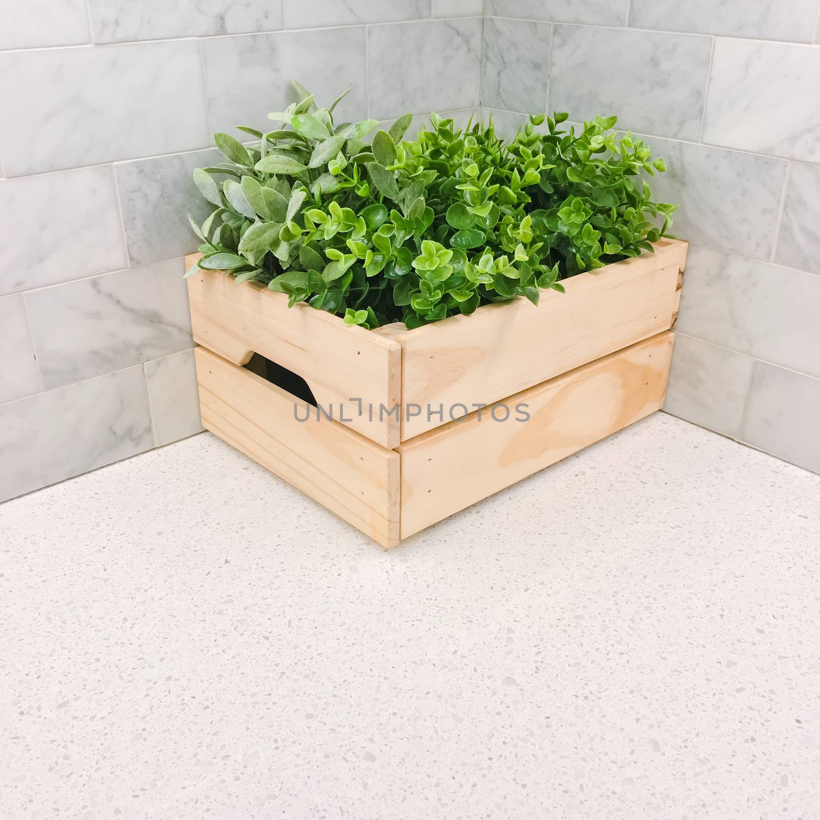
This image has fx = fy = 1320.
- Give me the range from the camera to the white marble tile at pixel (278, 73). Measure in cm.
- 108.6 centimetres.
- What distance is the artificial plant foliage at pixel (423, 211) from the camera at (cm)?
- 94.0 centimetres.
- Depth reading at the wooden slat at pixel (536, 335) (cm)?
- 101.1 centimetres.
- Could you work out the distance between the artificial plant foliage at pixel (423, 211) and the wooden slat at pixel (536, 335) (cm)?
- 14.0 centimetres.
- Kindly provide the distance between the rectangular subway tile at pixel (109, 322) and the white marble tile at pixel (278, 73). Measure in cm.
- 24.6 centimetres.
